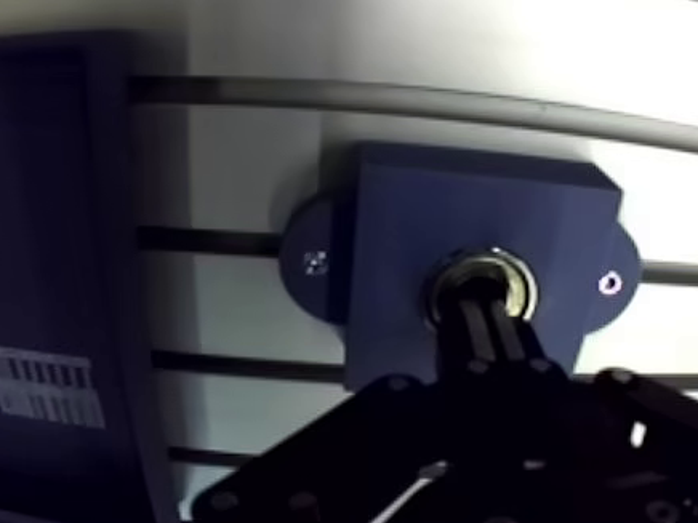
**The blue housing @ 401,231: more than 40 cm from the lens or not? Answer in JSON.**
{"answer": false}

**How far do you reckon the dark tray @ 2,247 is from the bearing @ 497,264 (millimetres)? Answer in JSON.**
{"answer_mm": 165}

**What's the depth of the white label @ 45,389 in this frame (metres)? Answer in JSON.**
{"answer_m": 0.220}

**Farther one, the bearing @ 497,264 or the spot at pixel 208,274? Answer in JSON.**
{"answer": "spot at pixel 208,274"}

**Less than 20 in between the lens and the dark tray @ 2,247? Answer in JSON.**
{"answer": true}

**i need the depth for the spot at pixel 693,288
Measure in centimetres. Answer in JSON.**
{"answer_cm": 20.3}

